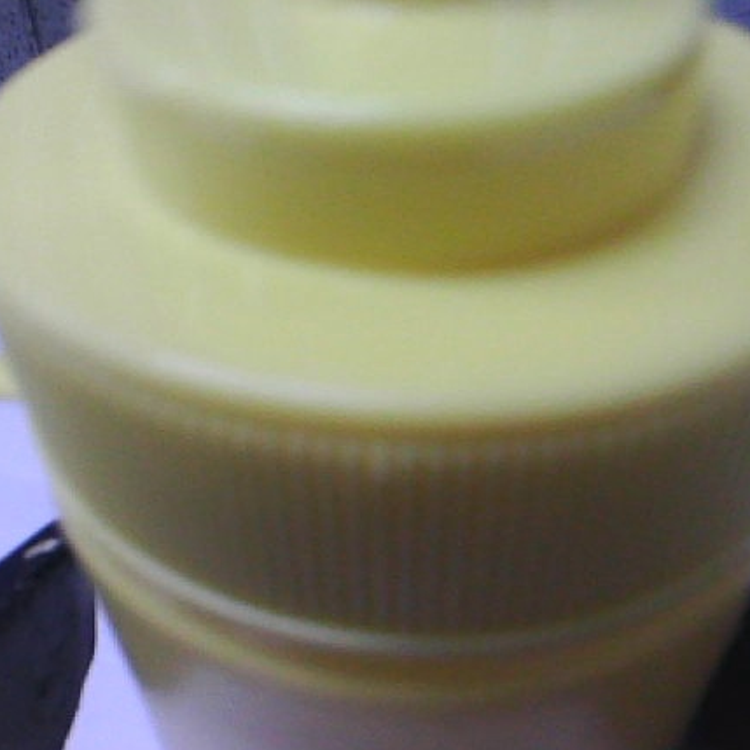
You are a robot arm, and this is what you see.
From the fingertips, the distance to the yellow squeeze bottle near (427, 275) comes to 0.076 metres.
